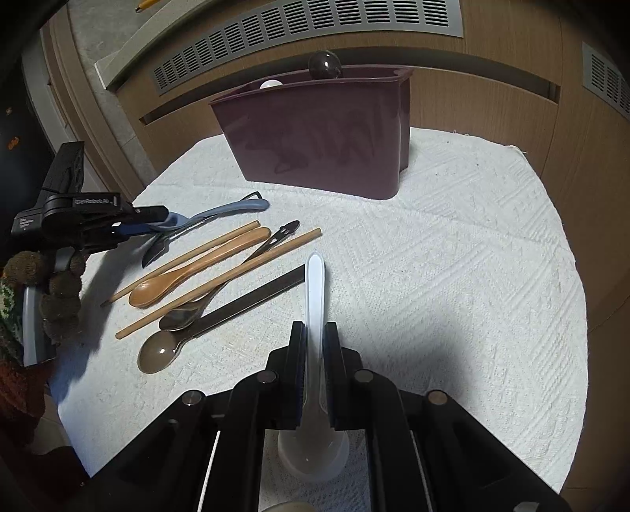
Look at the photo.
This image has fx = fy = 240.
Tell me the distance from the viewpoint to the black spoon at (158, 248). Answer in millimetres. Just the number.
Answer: 224
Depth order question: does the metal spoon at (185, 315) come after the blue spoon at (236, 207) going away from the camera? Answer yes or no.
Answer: no
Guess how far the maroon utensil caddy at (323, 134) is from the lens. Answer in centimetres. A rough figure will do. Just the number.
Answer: 17
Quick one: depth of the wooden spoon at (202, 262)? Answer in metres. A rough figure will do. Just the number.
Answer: 0.19
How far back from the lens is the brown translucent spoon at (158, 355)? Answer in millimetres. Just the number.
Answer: 146
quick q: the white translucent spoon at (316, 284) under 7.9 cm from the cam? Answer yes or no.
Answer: no
